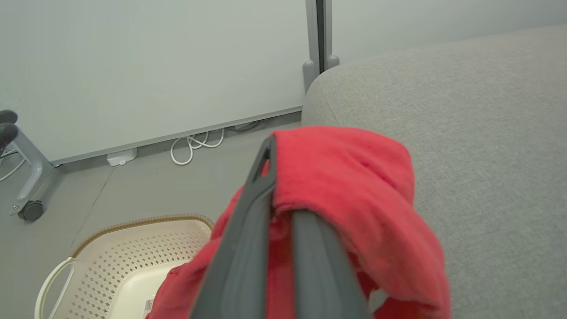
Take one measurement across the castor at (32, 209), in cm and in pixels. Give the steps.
Actual size ≈ 6.8 cm
Opposite edges: (24, 220), (40, 201)
Apparent size = √((40 − 24)² + (220 − 201)²) = 25 px
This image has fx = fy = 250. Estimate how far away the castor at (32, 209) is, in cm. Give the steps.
Distance = focal length × actual size ÷ apparent size = 250 × 6.8 ÷ 25 = 68.0 cm
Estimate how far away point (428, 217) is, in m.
0.22
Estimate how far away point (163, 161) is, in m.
0.88
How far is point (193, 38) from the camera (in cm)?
69.0
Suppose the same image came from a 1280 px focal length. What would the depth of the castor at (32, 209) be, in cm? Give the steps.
Distance = focal length × actual size ÷ apparent size = 1280 × 6.8 ÷ 25 = 348.2 cm
